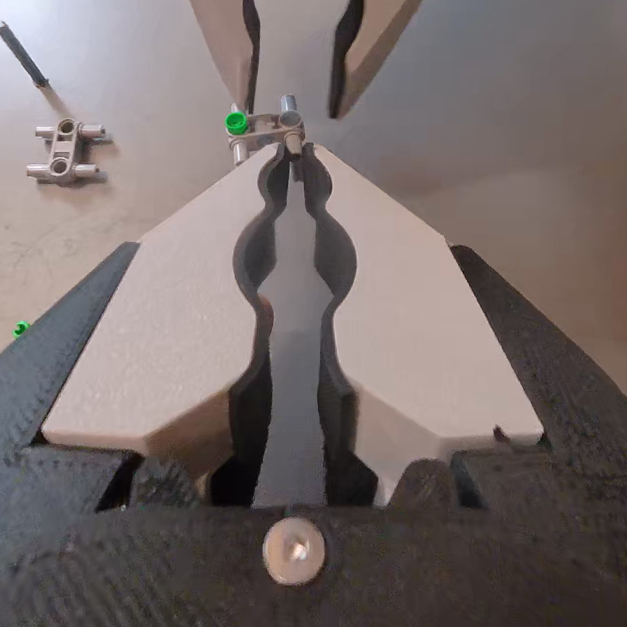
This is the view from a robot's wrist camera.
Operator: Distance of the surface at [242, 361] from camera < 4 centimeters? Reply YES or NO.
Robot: NO
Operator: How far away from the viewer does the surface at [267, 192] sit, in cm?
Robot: I'd estimate 11.2 centimeters.
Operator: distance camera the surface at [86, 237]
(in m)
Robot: Approximately 0.174 meters.
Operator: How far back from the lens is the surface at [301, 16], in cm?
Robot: I'd say 19.5 centimeters.
